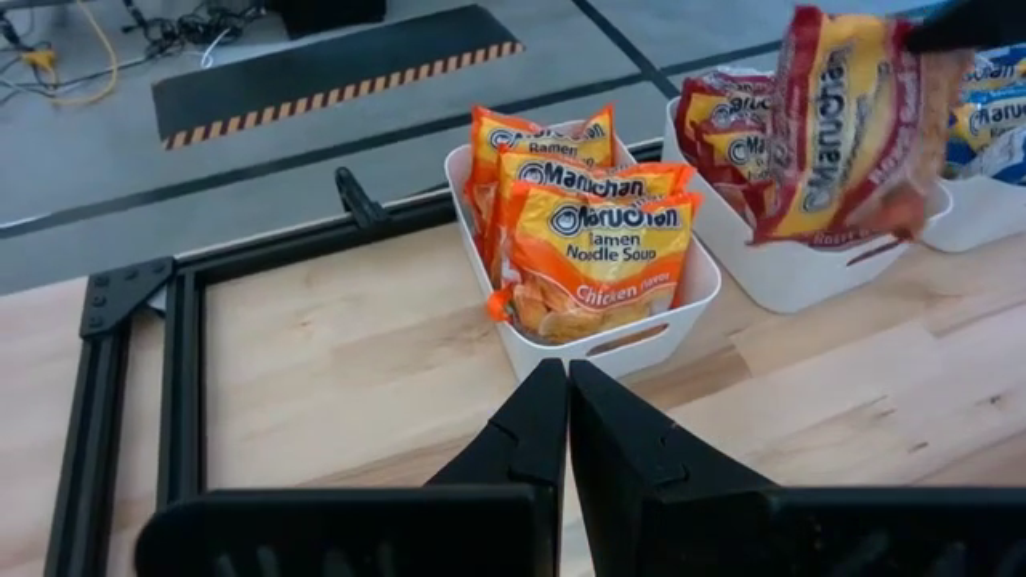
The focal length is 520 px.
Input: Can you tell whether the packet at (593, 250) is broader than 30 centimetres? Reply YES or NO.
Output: NO.
